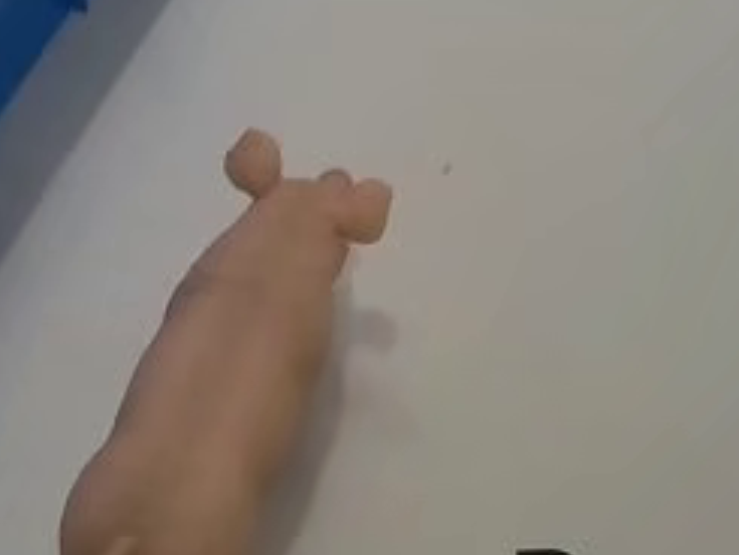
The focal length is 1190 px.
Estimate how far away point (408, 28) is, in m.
0.284
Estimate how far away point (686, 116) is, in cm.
27.5
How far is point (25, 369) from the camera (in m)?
0.240
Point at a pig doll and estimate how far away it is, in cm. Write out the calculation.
Position in the image: (164, 508)
Endpoints: (137, 368), (297, 432)
Apparent size = √((297 − 137)² + (432 − 368)²) = 172 px
True size ≈ 2.8 cm
Distance from the camera = focal length × true size / apparent size = 1190 × 2.8 / 172 = 19.4 cm
